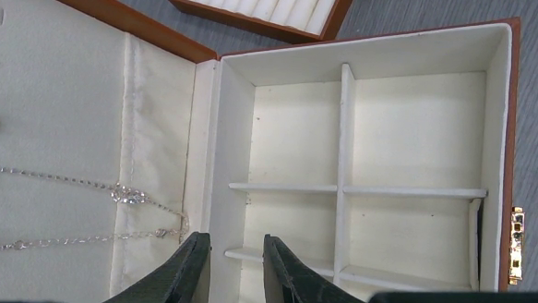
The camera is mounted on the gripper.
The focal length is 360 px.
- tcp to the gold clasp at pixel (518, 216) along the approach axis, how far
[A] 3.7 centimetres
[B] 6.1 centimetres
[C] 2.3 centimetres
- [C]
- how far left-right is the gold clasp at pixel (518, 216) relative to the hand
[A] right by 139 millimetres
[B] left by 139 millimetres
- [A]
